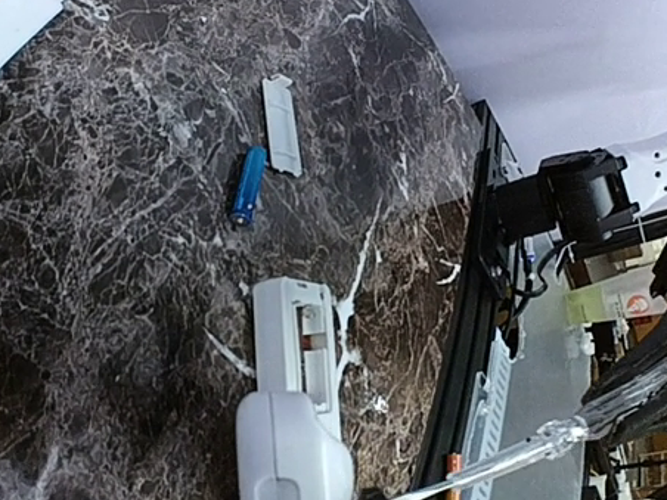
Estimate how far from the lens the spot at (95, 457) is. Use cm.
14.9 centimetres.
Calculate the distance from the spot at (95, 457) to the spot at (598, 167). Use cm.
45.9 centimetres.
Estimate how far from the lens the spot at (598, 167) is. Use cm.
43.1 centimetres.
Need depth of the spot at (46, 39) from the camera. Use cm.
16.8 centimetres.
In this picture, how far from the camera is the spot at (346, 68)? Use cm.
36.1 centimetres.
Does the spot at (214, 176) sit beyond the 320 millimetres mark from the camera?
No.
